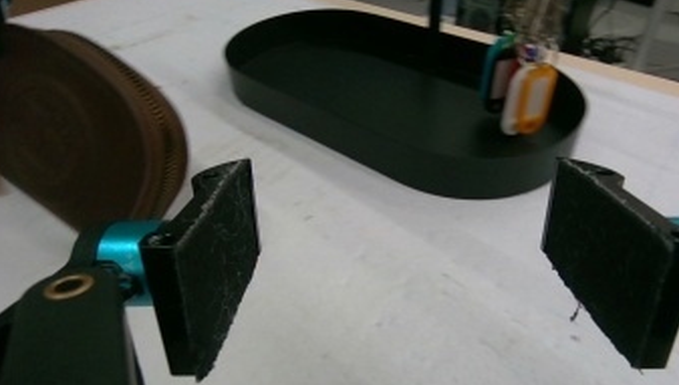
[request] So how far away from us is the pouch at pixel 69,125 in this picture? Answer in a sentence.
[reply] The pouch at pixel 69,125 sits 8.5 inches from the camera.
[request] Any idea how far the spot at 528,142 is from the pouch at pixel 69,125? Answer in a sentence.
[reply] Measured in 3D, the distance from the spot at 528,142 to the pouch at pixel 69,125 is 10.6 inches.
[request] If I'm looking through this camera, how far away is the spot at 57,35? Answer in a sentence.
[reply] The scene depth at the spot at 57,35 is 8.2 inches.
